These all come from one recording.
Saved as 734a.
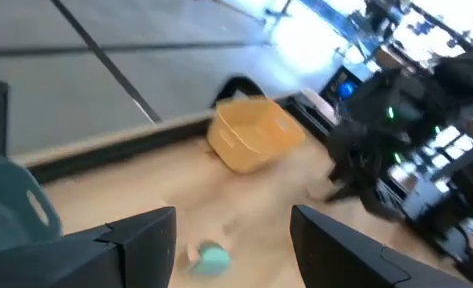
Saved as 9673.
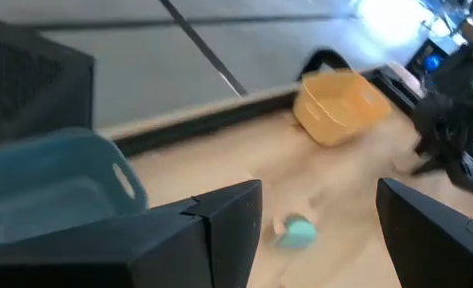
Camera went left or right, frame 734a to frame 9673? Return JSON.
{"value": "left"}
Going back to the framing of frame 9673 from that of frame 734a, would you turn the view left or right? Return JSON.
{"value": "left"}
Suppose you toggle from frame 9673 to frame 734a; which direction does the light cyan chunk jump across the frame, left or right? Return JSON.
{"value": "left"}
